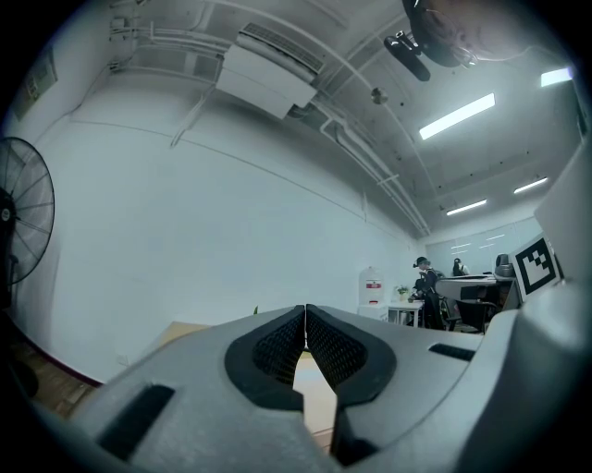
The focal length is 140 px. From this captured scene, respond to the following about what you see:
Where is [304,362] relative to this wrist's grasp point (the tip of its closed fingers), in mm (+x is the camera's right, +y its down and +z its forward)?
(12, 451, 335)

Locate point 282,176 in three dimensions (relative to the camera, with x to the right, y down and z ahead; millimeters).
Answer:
(-181, -634, 1407)

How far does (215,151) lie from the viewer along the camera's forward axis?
3.420 ft

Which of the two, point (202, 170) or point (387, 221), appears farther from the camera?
point (387, 221)

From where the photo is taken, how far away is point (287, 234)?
1282 millimetres

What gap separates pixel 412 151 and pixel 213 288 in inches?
159.32

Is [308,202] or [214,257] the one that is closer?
[214,257]

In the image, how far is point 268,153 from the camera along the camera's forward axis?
4.520 feet

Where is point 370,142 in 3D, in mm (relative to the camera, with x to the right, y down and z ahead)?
(1155, -1537, 1886)

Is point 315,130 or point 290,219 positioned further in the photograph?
point 315,130

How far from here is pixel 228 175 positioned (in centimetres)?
107.4

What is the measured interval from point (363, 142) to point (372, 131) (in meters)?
1.088

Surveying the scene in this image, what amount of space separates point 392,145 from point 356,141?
159.1cm

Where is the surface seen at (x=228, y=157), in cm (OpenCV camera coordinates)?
(-65.3, -73.3, 110.9)

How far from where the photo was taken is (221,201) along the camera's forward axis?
1.005 meters

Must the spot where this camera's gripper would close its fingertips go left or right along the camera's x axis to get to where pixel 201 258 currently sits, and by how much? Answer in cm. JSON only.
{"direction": "left", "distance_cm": 68.9}

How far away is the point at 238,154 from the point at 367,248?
2.097 meters

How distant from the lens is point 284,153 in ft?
4.942

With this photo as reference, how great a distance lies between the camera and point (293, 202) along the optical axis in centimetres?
141.2

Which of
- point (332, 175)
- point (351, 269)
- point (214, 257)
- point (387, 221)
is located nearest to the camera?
point (214, 257)

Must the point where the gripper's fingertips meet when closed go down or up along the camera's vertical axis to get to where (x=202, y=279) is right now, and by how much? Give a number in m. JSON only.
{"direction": "down", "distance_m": 0.240}

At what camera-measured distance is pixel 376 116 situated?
177.7 cm

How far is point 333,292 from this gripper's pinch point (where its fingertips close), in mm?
1492

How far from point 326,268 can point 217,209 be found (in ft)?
3.887

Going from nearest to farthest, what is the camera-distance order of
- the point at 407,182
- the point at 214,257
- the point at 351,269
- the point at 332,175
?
the point at 214,257, the point at 351,269, the point at 332,175, the point at 407,182

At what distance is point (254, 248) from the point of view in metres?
1.082

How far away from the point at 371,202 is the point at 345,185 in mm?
790
